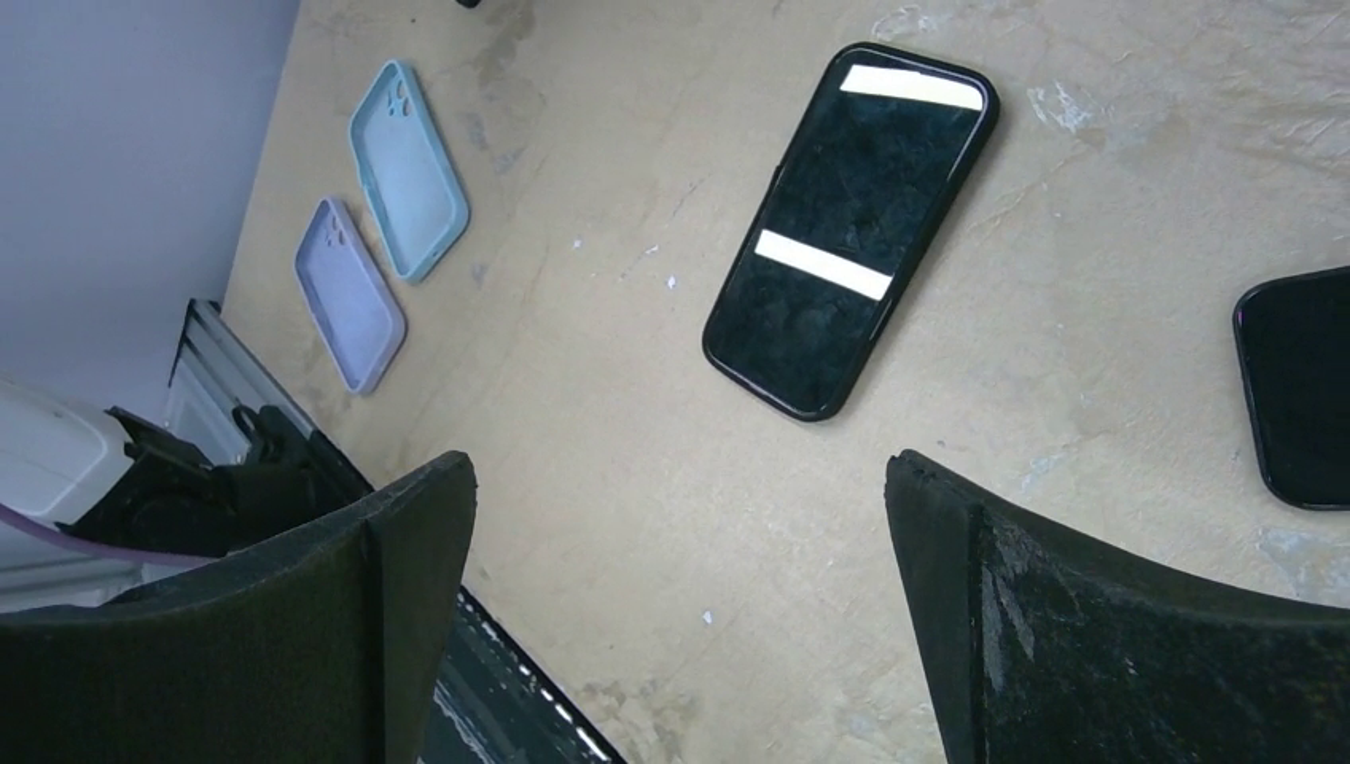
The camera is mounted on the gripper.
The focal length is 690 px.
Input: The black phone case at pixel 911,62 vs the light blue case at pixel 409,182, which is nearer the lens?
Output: The black phone case
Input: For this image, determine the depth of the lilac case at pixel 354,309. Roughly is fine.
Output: 51 centimeters
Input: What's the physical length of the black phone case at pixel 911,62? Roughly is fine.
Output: 15 centimeters
